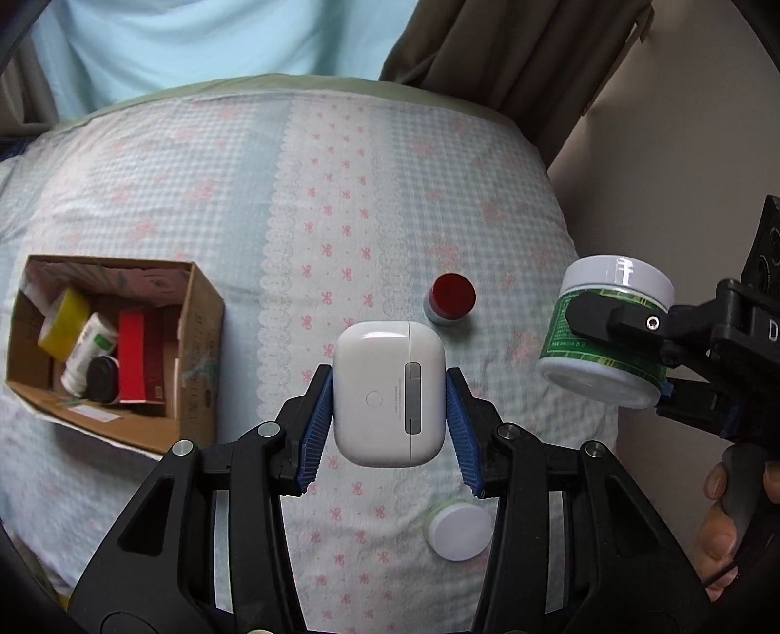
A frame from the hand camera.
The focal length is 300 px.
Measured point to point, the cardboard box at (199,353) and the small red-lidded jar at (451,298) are 0.267 meters apart.
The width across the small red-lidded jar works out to 0.065 meters.
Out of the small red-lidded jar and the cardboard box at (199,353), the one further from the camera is the small red-lidded jar.
